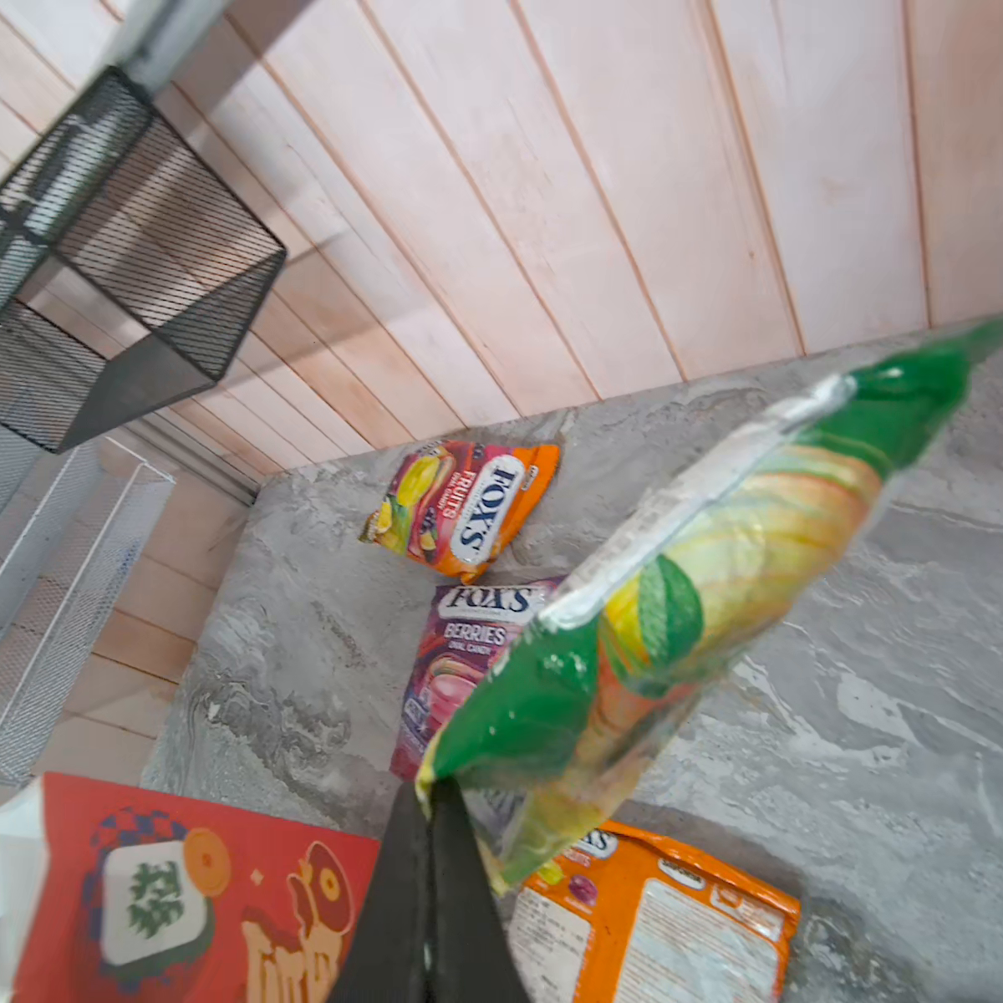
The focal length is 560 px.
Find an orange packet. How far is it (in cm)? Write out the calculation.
Pixel: (460, 499)
Edges: (398, 467), (524, 520)
Apparent size = √((524 - 398)² + (520 - 467)²) = 137 px
True size ≈ 12.6 cm
Depth = focal length · true size / apparent size = 560 · 12.6 / 137 = 51.5 cm
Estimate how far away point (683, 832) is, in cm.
29.9
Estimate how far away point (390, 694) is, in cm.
47.6
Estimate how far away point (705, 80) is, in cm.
27.7
